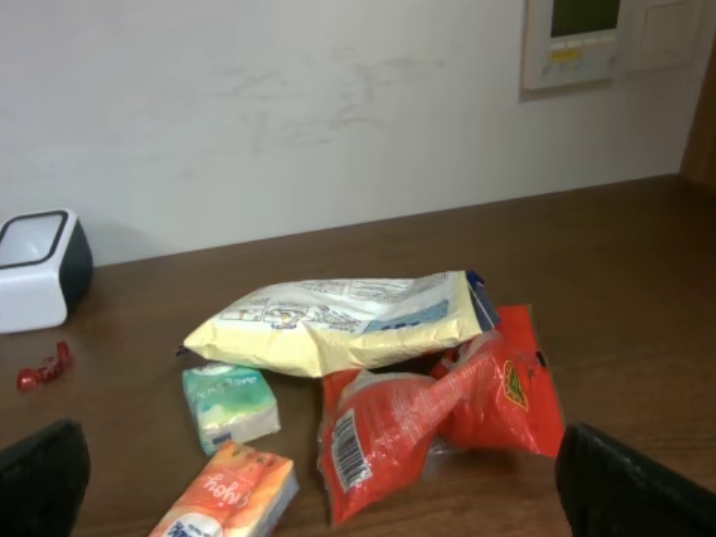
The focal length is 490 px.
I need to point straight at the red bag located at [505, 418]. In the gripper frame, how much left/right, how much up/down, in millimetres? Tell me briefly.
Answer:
Shift 97 millimeters to the right and 106 millimeters down.
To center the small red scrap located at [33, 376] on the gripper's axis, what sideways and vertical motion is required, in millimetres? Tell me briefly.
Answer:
You'd move 250 millimeters to the left and 188 millimeters down.
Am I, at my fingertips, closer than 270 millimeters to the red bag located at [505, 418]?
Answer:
yes
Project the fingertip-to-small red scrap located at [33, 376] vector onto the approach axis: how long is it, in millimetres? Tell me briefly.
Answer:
I'd say 267 millimeters.
